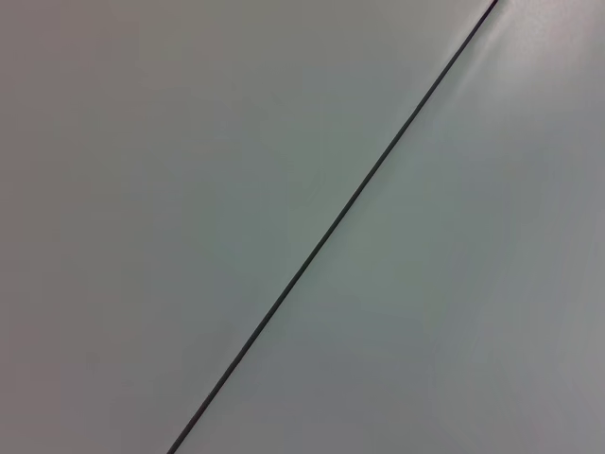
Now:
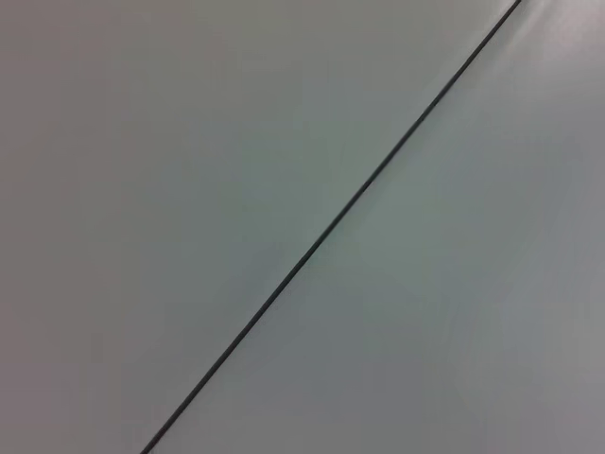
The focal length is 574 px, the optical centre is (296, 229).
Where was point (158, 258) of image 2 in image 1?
[125, 321]
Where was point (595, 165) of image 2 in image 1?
[545, 200]
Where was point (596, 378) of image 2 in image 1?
[563, 409]
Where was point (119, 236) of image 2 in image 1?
[85, 302]
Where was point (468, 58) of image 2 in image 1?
[418, 105]
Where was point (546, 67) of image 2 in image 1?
[493, 109]
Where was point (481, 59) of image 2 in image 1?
[431, 105]
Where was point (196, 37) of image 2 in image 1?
[154, 100]
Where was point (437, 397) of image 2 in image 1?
[410, 440]
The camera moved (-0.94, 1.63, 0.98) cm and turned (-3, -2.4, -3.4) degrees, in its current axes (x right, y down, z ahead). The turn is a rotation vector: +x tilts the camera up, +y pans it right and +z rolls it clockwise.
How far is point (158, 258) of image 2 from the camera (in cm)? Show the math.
In image 1: (125, 321)
Lens distortion: small
Without the rotation = (125, 321) rotated by (3, 2.4, 3.4) degrees = (148, 280)
Parallax in y = 280 − 258 = 22 px
Pixels from centre = 280 − 229 = 51 px
Depth = (focal length × move down − pixels from centre × move ahead) ÷ parallax = (574 × 1.63 − 51 × 0.98) ÷ 22 = (935.62 − 49.98) ÷ 22 = 885.64 ÷ 22 = 40.3 cm
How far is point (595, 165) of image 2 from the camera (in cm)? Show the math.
In image 1: (545, 200)
Lens distortion: small
Without the rotation = (545, 200) rotated by (3, 2.4, 3.4) degrees = (577, 185)
Parallax in y = 185 − 165 = 20 px
Pixels from centre = 185 − 229 = -44 px
Depth = (focal length × move down − pixels from centre × move ahead) ÷ parallax = (574 × 1.63 − (-44) × 0.98) ÷ 20 = (935.62 − (-43.12)) ÷ 20 = 978.74 ÷ 20 = 48.9 cm
